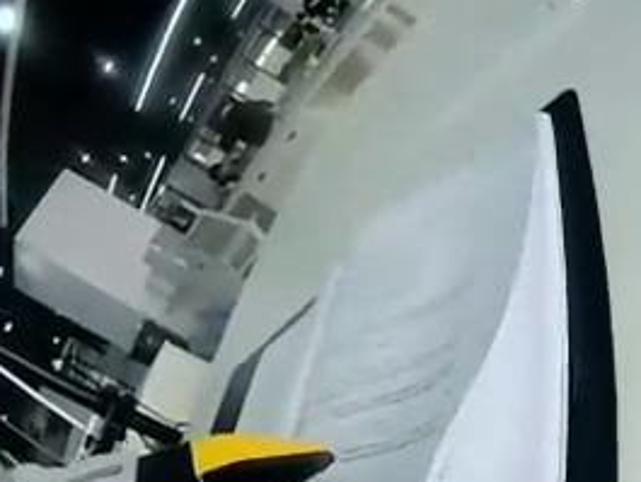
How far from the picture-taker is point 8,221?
4.262m

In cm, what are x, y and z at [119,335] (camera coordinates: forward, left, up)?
(461.7, 195.4, -83.8)

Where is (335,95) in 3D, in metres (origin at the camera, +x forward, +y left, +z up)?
(2.879, -0.069, 0.843)

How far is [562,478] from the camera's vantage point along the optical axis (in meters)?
0.116

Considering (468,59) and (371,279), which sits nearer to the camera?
(371,279)

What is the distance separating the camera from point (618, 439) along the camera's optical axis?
11.2cm

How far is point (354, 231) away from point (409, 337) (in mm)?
224

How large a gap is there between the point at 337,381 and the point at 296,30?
17.821 ft

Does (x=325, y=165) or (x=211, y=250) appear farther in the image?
(x=211, y=250)

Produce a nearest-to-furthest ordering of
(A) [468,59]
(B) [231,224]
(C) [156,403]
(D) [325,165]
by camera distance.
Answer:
(A) [468,59], (D) [325,165], (C) [156,403], (B) [231,224]

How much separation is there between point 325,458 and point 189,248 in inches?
147.16

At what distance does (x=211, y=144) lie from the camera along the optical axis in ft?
16.402

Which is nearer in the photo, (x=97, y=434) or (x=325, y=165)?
(x=97, y=434)

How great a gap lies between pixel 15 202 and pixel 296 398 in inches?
193.17

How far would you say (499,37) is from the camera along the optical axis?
41.0 centimetres

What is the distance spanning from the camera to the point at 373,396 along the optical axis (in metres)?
0.232

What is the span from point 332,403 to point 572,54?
9.75 inches

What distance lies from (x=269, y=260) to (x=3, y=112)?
3.575m

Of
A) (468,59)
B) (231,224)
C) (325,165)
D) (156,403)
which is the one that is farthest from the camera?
(231,224)

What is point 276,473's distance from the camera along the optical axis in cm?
16.3

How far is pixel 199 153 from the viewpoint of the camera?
196.92 inches

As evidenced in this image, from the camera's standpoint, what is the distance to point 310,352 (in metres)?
0.350

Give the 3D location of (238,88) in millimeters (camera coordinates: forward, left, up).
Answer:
(5217, 881, 1628)
